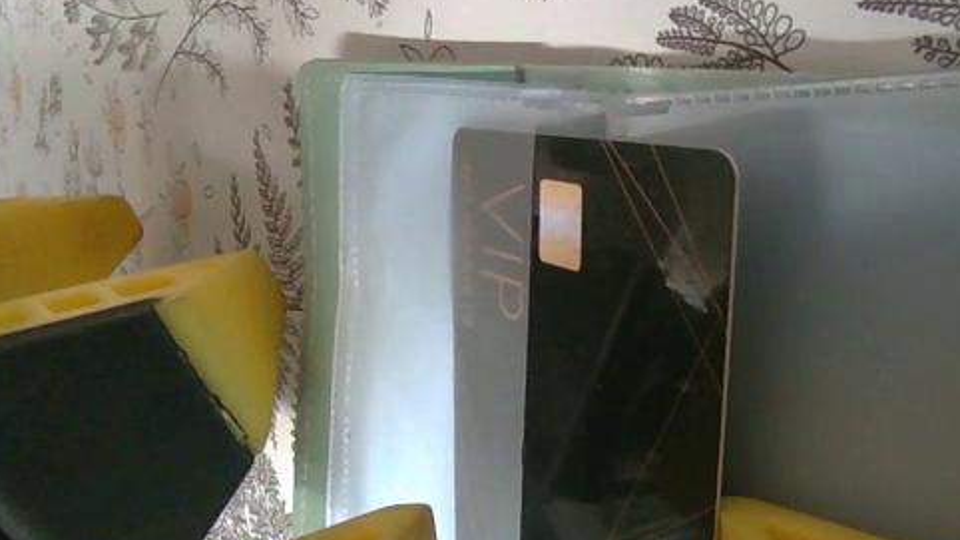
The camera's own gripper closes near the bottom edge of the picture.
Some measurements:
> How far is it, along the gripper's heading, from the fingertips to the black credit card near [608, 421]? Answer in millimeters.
11 mm
